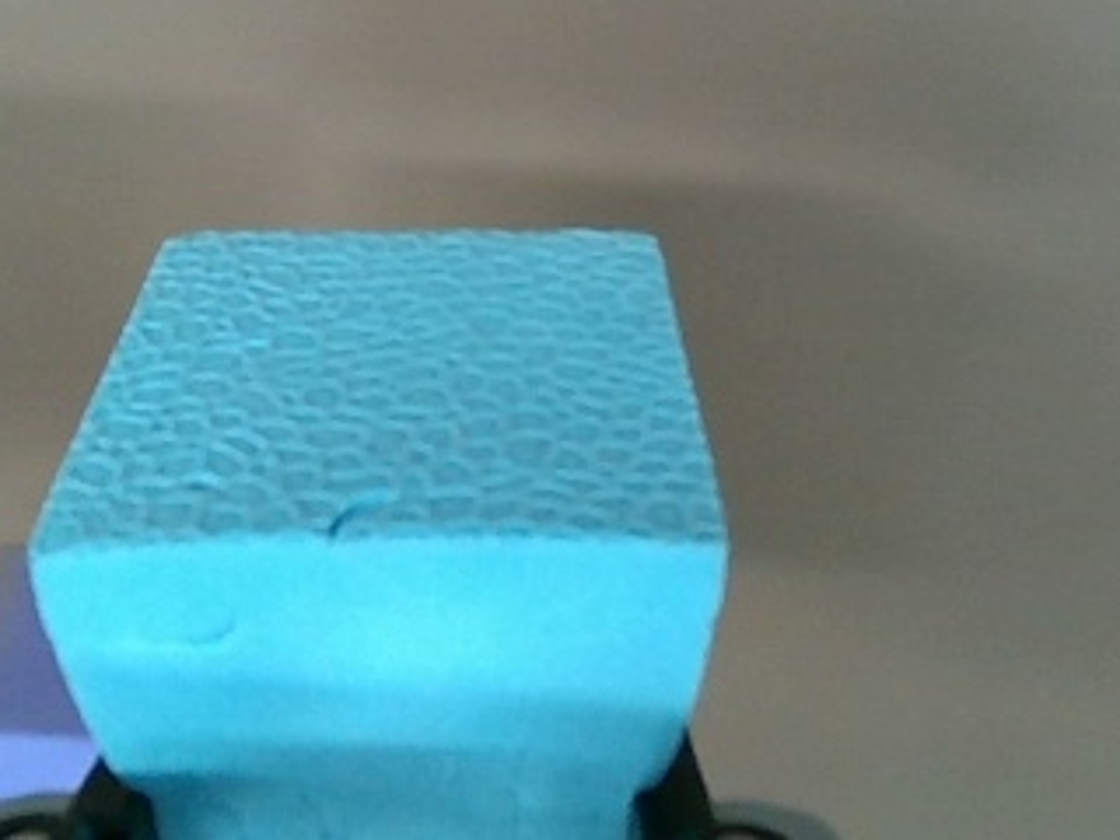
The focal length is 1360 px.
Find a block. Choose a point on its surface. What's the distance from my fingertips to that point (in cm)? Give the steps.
Where the fingertips would meet: pixel (420, 736), depth ≈ 16.4 cm
Block: pixel (379, 537), depth ≈ 11.3 cm
Forward = object depth − fingertip depth = 11.3 − 16.4 = -5.1 cm
Right of the fingertips ≈ 0.0 cm
Down from the fingertips ≈ -3.5 cm
Total distance = √(forward² + right² + down²) = √((-5.1)² + 0.0² + (-3.5)²) = 6.2 cm
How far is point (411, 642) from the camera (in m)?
0.116
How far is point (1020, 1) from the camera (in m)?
0.261
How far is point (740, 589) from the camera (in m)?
0.305
